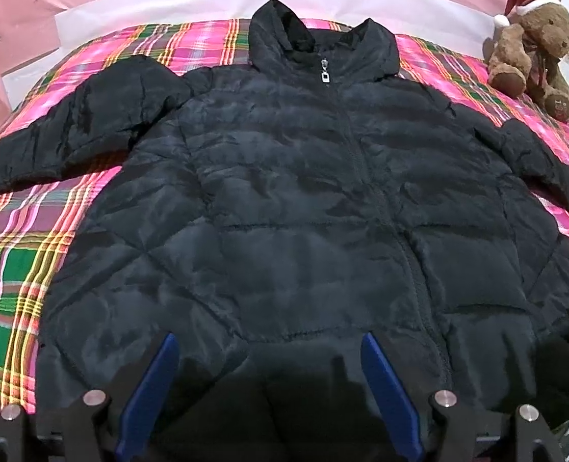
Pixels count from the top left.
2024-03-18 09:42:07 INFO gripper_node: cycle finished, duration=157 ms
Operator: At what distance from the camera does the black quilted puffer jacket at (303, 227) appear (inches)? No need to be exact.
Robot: Roughly 9 inches
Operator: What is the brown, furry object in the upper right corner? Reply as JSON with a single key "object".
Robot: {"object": "teddy bear"}
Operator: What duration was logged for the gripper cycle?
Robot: The logged duration was 157 ms.
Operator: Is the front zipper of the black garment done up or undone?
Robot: Zipped up
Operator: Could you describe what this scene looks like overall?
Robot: A black puffer jacket is spread out flat with its sleeves stretched to the sides, on top of a bright plaid cloth in pink, green and yellow. A brown stuffed bear sits in the upper right corner, and dark gripper parts with blue pieces show along the bottom edge.
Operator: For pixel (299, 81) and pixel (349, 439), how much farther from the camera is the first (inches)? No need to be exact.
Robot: Roughly 11 inches
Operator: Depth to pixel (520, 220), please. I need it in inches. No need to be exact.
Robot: Roughly 10 inches
